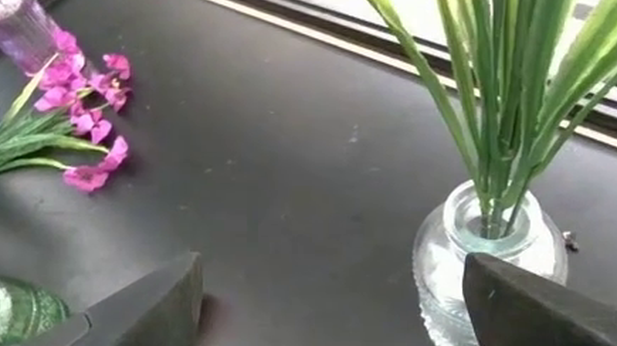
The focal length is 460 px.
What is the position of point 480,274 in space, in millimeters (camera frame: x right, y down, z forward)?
(37, 22, 99)

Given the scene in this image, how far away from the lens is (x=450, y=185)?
0.324m

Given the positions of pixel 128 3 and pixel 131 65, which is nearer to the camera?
pixel 131 65

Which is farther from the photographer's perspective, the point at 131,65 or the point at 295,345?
the point at 131,65

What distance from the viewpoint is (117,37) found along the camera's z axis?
0.567 metres

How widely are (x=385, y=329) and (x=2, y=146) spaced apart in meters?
0.428

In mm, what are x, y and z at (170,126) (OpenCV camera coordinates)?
(-132, -44, 444)

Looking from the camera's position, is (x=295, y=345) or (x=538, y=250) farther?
(x=295, y=345)

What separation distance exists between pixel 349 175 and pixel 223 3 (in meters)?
0.303

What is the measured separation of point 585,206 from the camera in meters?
0.289

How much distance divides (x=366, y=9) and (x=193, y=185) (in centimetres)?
22.9

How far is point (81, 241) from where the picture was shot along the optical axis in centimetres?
38.8

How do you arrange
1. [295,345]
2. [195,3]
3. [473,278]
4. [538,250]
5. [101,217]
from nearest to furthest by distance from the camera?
[473,278], [538,250], [295,345], [101,217], [195,3]

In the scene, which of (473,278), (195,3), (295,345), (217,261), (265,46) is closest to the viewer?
(473,278)

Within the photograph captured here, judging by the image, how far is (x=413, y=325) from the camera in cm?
27.4

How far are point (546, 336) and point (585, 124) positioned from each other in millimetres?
296

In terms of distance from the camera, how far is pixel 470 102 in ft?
0.470

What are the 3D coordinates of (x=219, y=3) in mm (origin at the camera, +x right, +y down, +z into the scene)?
(-104, -196, 547)

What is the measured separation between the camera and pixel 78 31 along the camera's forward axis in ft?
1.978

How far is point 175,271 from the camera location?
0.301 ft

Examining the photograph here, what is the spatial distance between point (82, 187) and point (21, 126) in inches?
4.65

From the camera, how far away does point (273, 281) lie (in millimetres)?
317

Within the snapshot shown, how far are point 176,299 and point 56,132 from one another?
1.451 feet
